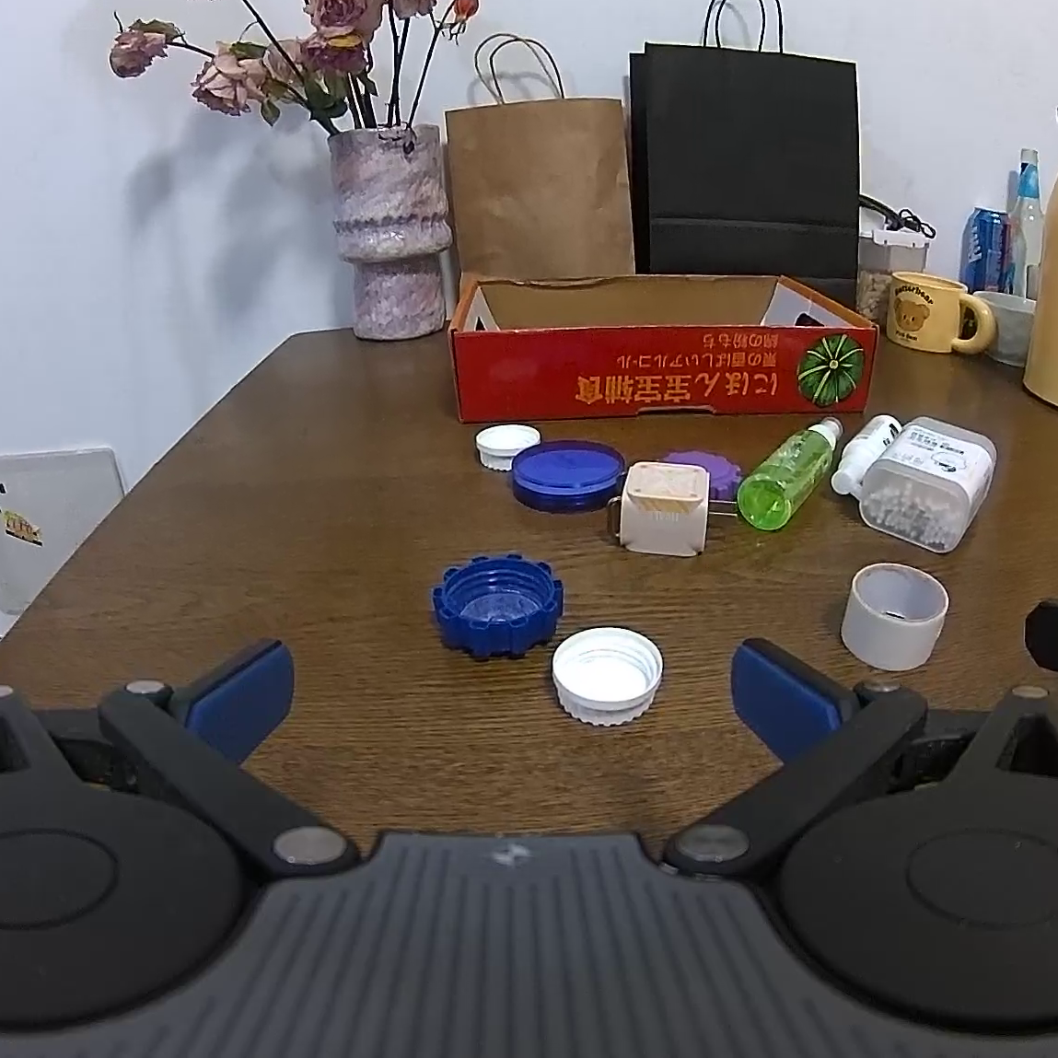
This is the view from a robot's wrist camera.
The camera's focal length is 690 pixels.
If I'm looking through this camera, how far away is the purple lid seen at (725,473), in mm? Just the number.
375
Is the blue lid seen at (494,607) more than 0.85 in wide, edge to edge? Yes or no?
Yes.
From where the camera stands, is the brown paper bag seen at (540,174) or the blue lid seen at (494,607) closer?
blue lid
